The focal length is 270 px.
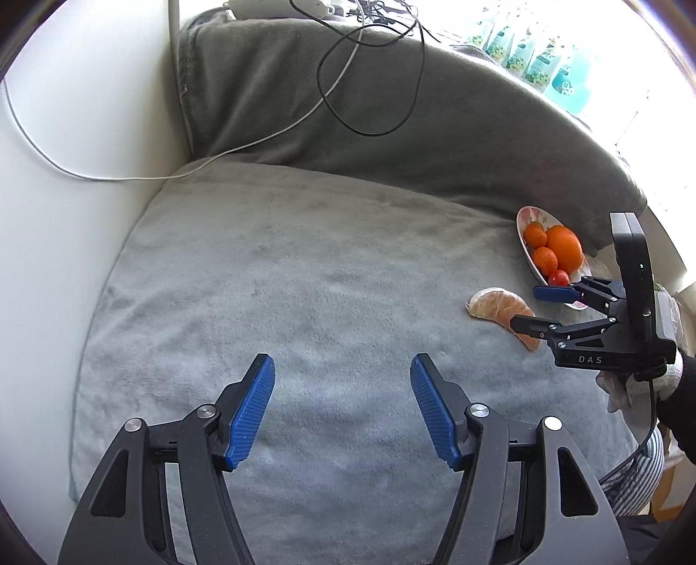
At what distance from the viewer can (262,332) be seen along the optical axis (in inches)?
8.62

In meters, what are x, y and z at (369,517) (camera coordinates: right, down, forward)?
(0.021, 0.181, 0.153)

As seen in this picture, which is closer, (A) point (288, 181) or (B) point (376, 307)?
(B) point (376, 307)

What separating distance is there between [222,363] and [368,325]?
13.1 centimetres

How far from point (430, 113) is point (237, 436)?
0.348 meters

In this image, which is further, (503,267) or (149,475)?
(503,267)

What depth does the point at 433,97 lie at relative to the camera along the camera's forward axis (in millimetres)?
241

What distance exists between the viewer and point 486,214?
13.47 inches

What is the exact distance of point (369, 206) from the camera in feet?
0.999

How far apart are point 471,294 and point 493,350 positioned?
2.64 inches

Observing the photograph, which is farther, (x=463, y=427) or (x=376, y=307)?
(x=376, y=307)

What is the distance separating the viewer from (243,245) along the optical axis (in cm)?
25.5

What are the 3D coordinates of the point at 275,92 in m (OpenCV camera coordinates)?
(-0.082, -0.237, 0.253)

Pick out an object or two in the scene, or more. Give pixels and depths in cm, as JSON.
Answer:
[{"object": "floral plate", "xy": [530, 214], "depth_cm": 33.3}, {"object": "pomelo segment", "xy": [498, 304], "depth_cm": 25.3}]

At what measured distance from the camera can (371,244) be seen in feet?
0.919

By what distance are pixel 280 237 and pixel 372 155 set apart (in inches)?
6.85

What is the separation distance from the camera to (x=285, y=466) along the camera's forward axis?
6.61 inches

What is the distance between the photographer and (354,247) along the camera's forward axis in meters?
0.274
